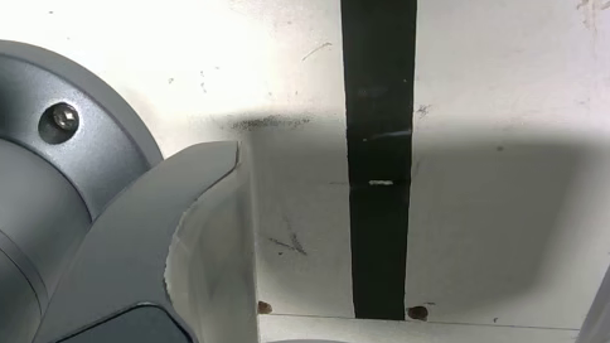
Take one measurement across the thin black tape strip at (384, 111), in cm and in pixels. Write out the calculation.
True span ≈ 2.0 cm
Opposite edges: (345, 110), (412, 112)
Span in the image = √((412 − 345)² + (112 − 110)²) = 67 px
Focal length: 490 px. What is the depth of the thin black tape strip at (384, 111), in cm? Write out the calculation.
Distance = focal length × true span / span in the image = 490 × 2.0 / 67 = 14.6 cm
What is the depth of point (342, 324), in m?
0.210
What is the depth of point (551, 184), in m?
0.154
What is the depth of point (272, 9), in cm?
13.9
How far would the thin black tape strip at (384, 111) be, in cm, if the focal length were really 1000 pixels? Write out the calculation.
Distance = focal length × true span / span in the image = 1000 × 2.0 / 67 = 29.9 cm
